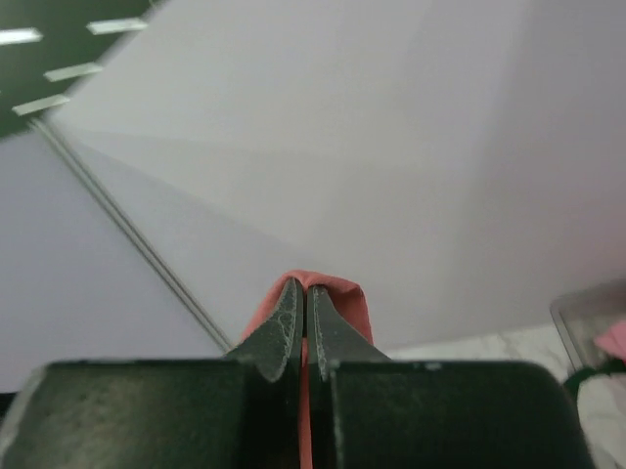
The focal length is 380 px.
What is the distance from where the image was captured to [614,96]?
1.823 ft

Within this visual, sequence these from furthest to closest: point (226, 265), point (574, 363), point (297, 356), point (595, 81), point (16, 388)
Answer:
point (226, 265)
point (16, 388)
point (574, 363)
point (595, 81)
point (297, 356)

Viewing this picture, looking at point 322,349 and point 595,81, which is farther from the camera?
point 595,81

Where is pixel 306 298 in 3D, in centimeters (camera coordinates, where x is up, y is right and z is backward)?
(-2.1, -0.2, -12.4)

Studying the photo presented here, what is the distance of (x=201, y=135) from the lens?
798 millimetres

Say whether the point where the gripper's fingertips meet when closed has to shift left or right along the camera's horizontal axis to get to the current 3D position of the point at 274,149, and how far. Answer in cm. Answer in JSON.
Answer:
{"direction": "left", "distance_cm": 7.2}

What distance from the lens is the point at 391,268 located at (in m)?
0.855

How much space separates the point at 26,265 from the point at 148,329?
1.063 feet

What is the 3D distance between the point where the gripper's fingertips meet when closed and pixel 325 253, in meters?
0.737

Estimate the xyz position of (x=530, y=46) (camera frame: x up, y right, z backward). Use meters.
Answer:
(0.277, 0.321, -0.552)

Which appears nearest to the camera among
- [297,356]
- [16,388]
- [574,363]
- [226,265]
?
[297,356]

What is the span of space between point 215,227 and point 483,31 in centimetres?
67.9

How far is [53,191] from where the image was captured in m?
0.901

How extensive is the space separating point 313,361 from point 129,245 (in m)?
1.077

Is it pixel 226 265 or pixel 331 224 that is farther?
pixel 226 265

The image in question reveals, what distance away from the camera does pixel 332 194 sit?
0.792 m

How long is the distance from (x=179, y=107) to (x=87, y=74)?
0.220 metres

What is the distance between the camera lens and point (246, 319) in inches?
43.68

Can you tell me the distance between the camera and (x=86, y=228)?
0.946m

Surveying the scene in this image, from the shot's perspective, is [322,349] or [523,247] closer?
[322,349]

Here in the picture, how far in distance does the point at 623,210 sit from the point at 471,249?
25.2 cm

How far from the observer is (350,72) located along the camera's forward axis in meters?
0.645

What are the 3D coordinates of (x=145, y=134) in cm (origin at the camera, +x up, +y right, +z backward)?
(22.2, -36.4, -83.4)

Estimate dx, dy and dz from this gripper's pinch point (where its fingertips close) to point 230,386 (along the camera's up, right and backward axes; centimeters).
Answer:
(0.8, -0.5, 11.6)

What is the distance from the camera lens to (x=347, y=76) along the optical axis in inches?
25.62

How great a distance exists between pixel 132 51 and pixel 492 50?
2.108 feet

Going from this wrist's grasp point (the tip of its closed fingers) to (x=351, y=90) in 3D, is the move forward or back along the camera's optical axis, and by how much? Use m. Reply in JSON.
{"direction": "forward", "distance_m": 0.513}
